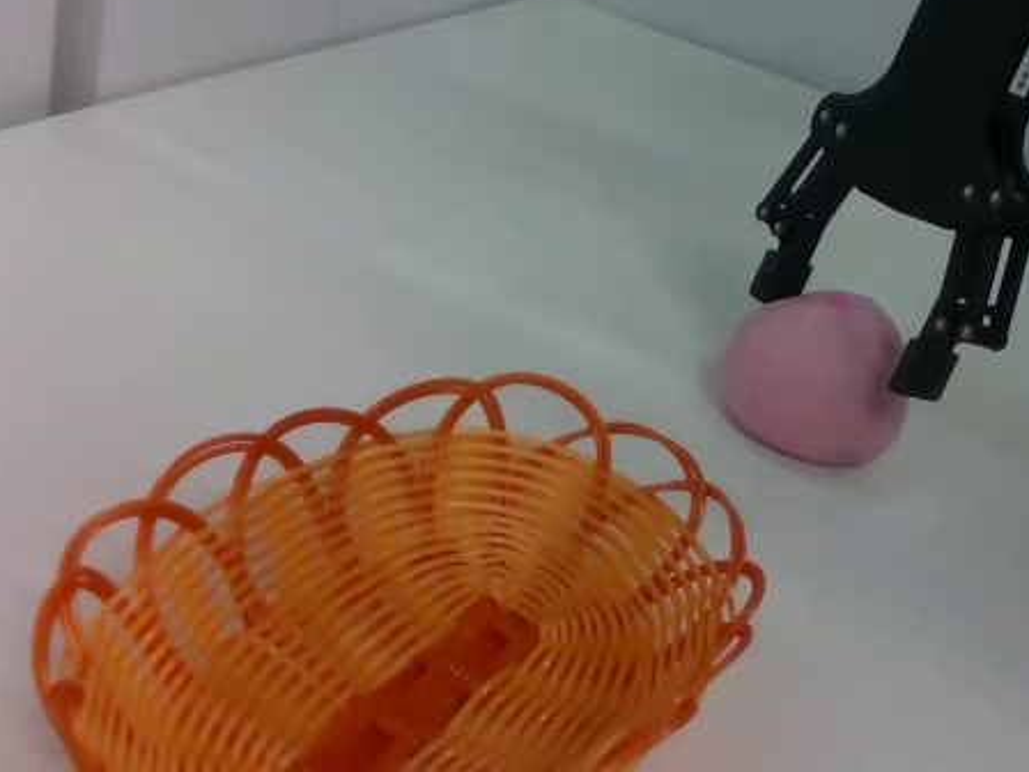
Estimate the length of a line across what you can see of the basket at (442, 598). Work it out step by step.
True size ≈ 15.7 cm
Edges: (58, 573), (761, 573)
Size in pixels = 761 - 58 = 703 px
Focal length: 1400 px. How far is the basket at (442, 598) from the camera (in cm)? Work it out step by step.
Depth = focal length × true size / size in pixels = 1400 × 15.7 / 703 = 31.3 cm
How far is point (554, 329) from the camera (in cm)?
50.5
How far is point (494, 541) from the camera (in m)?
0.360
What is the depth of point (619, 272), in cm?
56.4
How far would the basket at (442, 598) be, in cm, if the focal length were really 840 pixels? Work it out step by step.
Depth = focal length × true size / size in pixels = 840 × 15.7 / 703 = 18.8 cm
